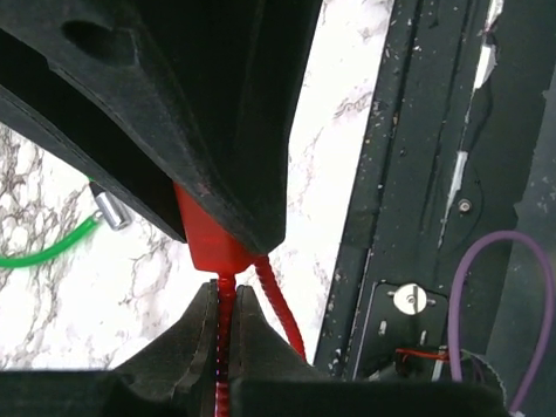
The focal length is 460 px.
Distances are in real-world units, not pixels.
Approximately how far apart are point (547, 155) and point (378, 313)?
208mm

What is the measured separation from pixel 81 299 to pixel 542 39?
527 millimetres

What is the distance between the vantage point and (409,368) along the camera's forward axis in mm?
441

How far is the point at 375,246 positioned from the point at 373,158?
8.7cm

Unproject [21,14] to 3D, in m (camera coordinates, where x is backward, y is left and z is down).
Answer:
(-0.051, 0.029, -0.022)

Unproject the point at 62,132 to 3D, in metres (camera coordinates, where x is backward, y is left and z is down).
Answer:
(-0.088, 0.042, -0.015)

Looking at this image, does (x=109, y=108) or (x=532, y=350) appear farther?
(x=532, y=350)

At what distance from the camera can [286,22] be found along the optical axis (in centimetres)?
10.0

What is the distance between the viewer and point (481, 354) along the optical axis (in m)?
0.436

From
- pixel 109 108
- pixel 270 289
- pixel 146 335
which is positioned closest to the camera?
pixel 109 108

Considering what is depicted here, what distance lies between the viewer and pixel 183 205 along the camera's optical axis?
4.61 inches

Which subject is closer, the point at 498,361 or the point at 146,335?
the point at 498,361

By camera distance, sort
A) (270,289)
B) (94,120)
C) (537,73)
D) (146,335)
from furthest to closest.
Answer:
(146,335) → (537,73) → (270,289) → (94,120)

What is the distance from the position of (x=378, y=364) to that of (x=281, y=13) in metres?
0.407

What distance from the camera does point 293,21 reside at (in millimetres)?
101

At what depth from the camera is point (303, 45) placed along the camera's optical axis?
0.105 m

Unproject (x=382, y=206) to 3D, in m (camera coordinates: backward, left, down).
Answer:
(-0.454, -0.100, -0.001)

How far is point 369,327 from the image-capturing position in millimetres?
453

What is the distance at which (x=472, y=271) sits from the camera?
43.8 cm

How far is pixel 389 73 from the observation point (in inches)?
18.03

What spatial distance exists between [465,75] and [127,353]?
446mm

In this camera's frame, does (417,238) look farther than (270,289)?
Yes

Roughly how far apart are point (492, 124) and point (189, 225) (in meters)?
0.392
